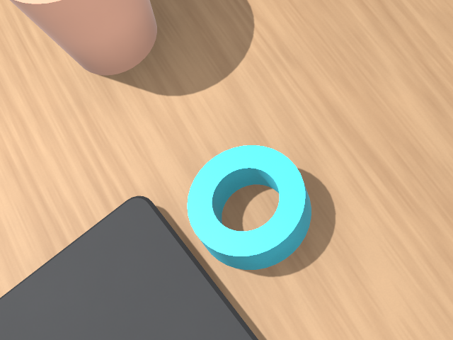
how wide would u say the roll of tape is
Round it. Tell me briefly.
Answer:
From the image, the width of the roll of tape is estimated at 0.05 meters.
